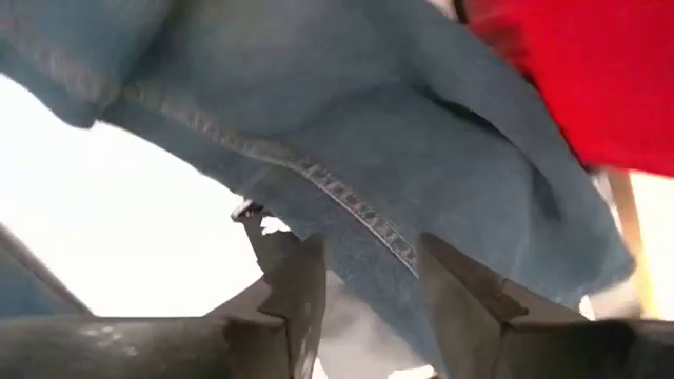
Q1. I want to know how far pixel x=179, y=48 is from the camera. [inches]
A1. 8.0 inches

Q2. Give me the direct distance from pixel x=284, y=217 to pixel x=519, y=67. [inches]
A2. 6.5 inches

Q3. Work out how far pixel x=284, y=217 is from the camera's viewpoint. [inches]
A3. 7.1 inches

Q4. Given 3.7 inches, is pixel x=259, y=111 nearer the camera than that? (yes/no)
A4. No

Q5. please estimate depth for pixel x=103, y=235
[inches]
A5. 9.9 inches

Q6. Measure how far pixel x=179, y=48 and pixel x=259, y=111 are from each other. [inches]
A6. 2.3 inches

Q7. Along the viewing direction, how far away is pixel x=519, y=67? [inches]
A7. 8.0 inches

